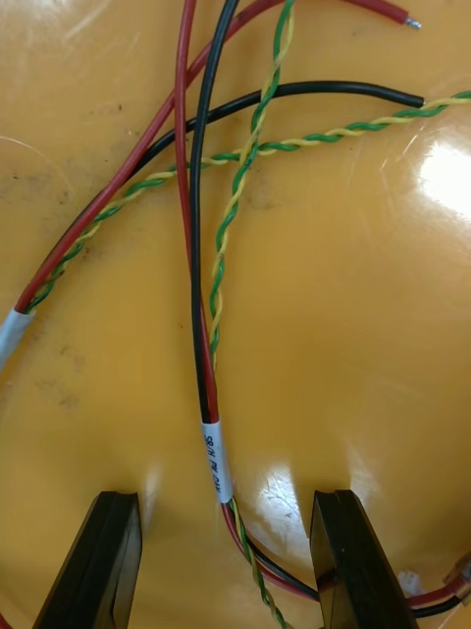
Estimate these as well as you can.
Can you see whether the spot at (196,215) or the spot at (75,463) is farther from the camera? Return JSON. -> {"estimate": "spot at (75,463)"}
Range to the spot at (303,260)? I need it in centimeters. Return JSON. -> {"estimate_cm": 8.3}
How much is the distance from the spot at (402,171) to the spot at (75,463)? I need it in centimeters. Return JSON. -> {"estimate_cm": 10.1}
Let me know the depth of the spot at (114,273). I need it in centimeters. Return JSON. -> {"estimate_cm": 8.3}
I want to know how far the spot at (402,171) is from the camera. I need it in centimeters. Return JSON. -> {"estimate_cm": 7.8}
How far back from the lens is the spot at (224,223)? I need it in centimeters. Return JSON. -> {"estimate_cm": 7.9}
